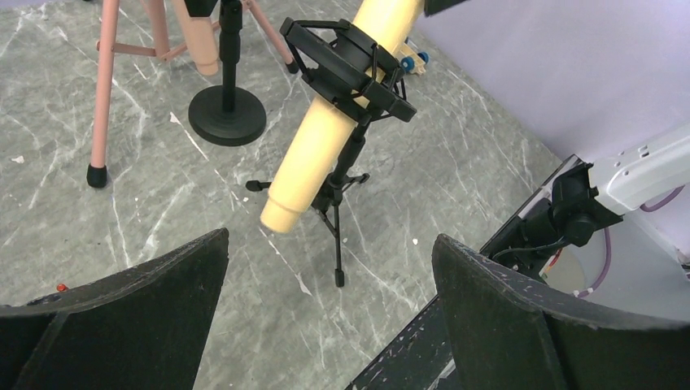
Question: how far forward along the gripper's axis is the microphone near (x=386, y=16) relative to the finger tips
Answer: 0.126m

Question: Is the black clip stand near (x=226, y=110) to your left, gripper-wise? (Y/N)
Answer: Y

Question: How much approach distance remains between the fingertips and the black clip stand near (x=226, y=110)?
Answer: 0.333m

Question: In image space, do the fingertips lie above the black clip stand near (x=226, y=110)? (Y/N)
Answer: N

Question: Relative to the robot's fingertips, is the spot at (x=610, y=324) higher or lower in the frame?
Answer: lower

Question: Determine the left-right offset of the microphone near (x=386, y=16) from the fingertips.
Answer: 0.029m right

